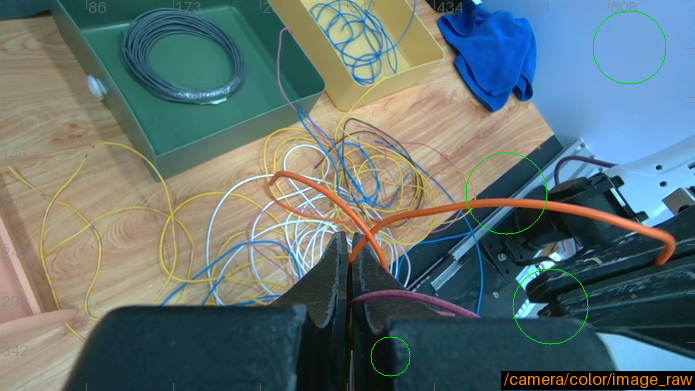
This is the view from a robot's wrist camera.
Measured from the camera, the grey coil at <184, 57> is 39 cm away.
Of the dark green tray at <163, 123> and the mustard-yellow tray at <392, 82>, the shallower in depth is the dark green tray.
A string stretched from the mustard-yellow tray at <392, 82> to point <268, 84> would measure 16 cm.
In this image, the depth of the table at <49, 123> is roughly 31 cm.
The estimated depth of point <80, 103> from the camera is 33 cm.
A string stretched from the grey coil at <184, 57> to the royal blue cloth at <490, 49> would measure 48 cm.
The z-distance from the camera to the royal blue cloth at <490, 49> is 60 cm.
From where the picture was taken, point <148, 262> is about 31 cm away.
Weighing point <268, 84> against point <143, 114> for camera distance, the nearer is point <143, 114>.
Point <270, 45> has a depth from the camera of 43 cm.
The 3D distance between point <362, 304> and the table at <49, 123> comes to 38 cm.
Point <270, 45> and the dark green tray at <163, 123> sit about 16 cm from each other.
